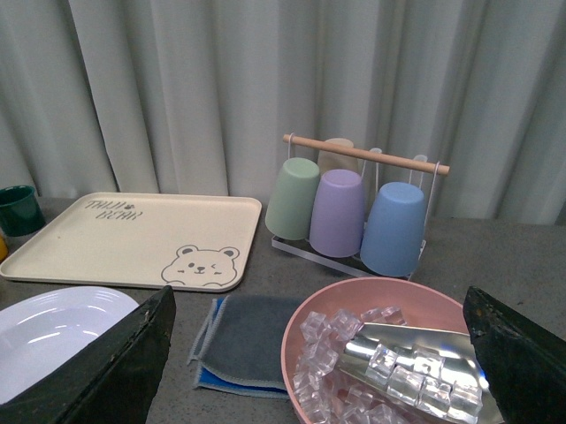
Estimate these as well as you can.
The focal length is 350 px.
Estimate the real-world distance between the spot at x=462, y=97 and the spot at x=77, y=140. Answer: The spot at x=462, y=97 and the spot at x=77, y=140 are 0.726 m apart.
Is the spot at x=513, y=44 set back farther from the camera than the spot at x=77, y=140? Answer: no
Tell me: the spot at x=185, y=76 or the spot at x=509, y=359, which is nearer the camera? Answer: Of the spot at x=185, y=76 and the spot at x=509, y=359, the lower depth value goes to the spot at x=509, y=359.
Could you estimate how far the spot at x=462, y=97 is from the camera? Answer: The spot at x=462, y=97 appears at a camera distance of 0.630 m.
Tell me the distance from the viewpoint to the spot at x=369, y=176. Answer: The camera is separated from the spot at x=369, y=176 by 0.561 m.
Report the depth value at the spot at x=425, y=281. Answer: The spot at x=425, y=281 appears at a camera distance of 0.530 m.
